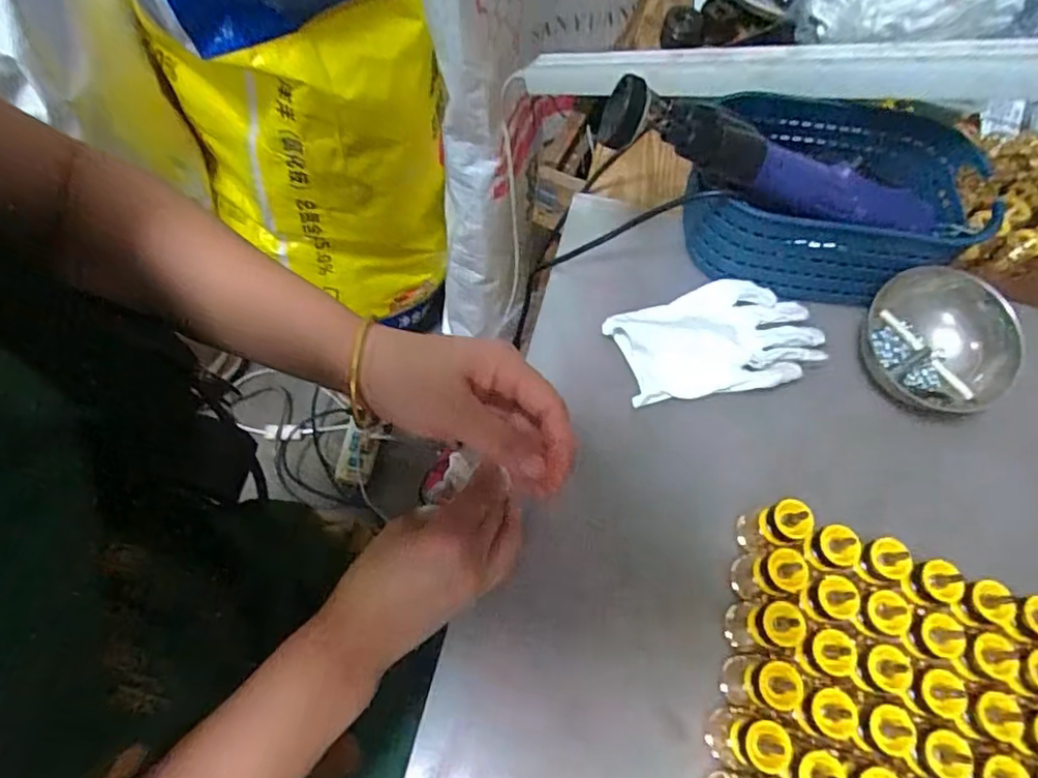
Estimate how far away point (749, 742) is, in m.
0.345
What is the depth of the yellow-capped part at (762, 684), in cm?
37.2
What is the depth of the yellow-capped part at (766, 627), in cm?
37.9
